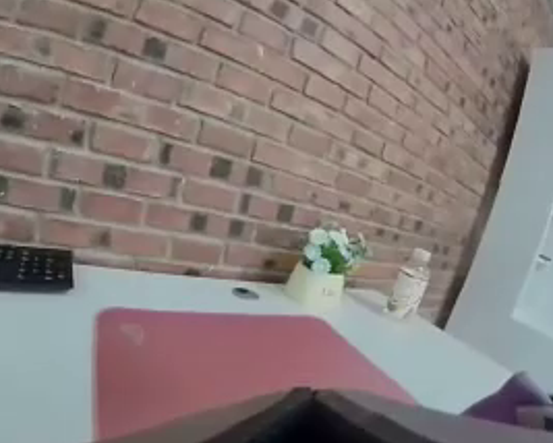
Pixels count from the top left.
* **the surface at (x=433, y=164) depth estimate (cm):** 96.7
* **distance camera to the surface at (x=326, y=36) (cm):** 65.3
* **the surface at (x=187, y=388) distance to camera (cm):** 31.2
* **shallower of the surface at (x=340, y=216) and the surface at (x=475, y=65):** surface at (x=340, y=216)
